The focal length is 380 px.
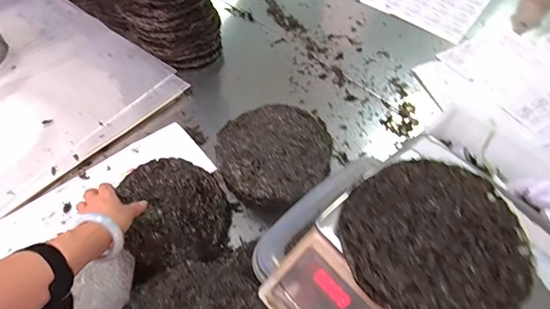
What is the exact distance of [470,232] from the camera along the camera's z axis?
44.3 cm

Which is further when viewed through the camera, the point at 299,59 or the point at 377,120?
the point at 299,59

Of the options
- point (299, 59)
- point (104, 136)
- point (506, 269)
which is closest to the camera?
point (506, 269)

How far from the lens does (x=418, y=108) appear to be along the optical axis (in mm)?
968

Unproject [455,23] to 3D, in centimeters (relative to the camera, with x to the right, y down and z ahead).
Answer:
(55.8, -40.3, 117.6)

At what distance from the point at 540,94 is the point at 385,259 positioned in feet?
2.85

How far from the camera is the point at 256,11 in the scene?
1184mm

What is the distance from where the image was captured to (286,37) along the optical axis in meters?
1.13

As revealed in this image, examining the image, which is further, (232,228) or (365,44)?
(365,44)

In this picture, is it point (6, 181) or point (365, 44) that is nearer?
point (6, 181)

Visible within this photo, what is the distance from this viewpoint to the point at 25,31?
101.3 centimetres

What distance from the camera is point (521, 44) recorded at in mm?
1102

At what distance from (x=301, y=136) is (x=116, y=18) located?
706 mm

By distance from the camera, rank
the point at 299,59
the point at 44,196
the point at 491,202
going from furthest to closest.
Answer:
the point at 299,59 > the point at 44,196 > the point at 491,202

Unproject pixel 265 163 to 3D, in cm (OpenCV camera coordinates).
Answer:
(-1.7, 1.7, 69.3)

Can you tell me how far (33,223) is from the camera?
703mm

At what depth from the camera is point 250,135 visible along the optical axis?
72.7cm

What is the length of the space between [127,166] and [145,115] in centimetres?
15.7

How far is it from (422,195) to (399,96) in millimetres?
577

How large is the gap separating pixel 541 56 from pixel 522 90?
0.522ft

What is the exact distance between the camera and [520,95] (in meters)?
1.00

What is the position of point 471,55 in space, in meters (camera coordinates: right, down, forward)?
(0.561, -0.282, 1.085)

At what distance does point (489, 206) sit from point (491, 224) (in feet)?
0.08
